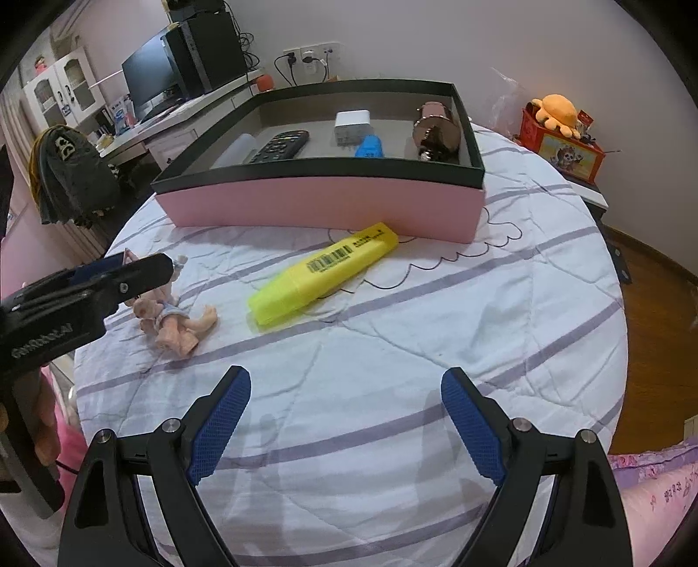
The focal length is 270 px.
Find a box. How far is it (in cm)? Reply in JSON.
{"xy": [328, 188], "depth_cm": 16.3}
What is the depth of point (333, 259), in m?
0.161
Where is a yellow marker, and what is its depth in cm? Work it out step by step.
Location: (326, 270)
Endpoints: (253, 313), (391, 230)
Size in the image = √((391 − 253)² + (313 − 230)²) = 161 px
Physical size ≈ 10.0 cm
Depth = focal length × physical size ÷ size in the image = 270 × 10.0 ÷ 161 = 16.8 cm
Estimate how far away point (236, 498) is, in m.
0.102
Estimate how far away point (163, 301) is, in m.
0.147
